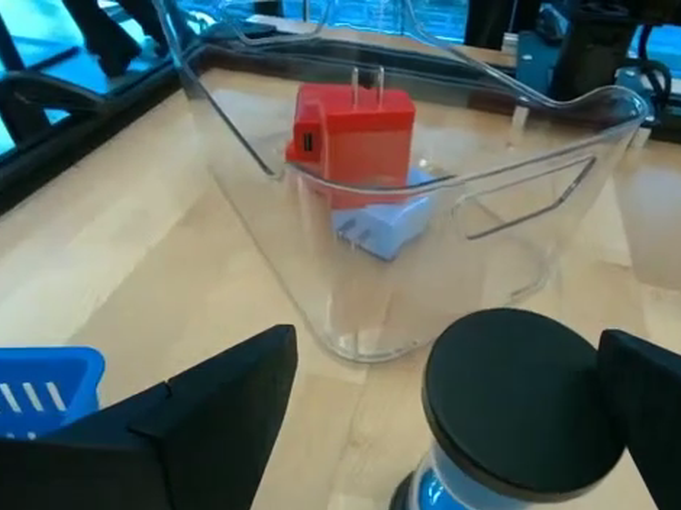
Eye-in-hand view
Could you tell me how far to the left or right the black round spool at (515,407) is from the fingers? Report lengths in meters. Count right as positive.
0.014
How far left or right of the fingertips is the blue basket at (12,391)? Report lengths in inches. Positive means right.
-5.5
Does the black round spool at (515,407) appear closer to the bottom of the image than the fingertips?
yes
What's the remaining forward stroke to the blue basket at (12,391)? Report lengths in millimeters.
33
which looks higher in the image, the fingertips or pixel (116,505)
the fingertips
